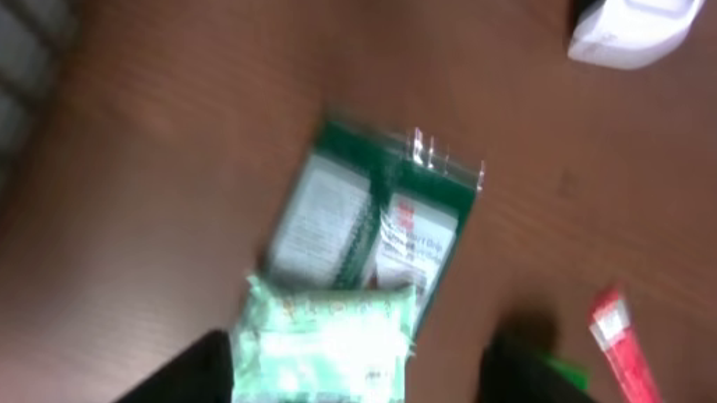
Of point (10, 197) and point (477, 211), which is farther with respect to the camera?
point (477, 211)

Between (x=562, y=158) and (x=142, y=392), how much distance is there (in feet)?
1.361

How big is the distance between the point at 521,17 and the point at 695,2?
13.6 centimetres

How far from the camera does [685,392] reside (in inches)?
17.28

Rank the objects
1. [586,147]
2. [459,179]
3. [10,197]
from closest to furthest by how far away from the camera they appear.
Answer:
1. [10,197]
2. [459,179]
3. [586,147]

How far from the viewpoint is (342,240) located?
0.350 meters

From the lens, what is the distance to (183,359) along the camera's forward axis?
78 mm

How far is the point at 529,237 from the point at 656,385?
19.5cm

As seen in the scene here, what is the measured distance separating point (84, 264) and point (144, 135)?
0.100m

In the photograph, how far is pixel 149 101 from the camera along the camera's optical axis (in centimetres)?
33.1

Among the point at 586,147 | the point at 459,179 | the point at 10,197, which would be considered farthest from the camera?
the point at 586,147

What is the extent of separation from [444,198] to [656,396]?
28.1cm

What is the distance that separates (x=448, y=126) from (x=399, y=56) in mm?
72

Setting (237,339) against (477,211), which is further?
(477,211)

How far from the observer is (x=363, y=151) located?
1.195 feet

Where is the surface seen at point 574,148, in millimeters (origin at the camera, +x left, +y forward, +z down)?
(-198, 417, -49)

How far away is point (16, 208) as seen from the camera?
0.307 m

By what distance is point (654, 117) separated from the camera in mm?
440

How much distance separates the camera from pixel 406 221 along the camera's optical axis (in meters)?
0.361

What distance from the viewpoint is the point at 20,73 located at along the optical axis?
260mm

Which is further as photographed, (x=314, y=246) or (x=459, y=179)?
(x=459, y=179)

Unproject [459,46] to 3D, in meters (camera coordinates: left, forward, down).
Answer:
(-0.088, 0.391, -0.134)

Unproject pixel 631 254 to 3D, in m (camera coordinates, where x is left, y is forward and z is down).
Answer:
(-0.257, 0.429, 0.050)
